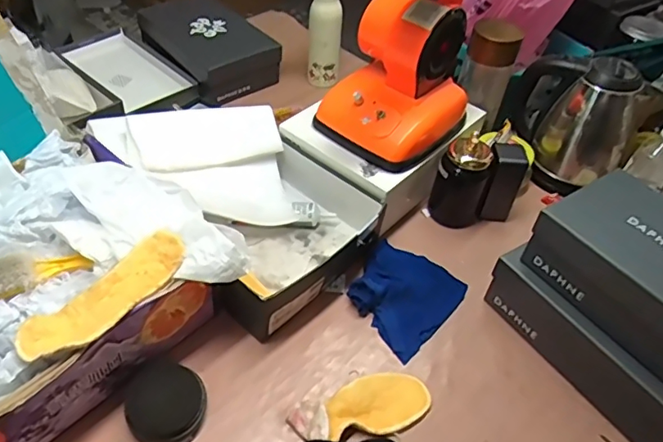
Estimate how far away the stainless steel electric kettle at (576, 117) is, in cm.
96.4
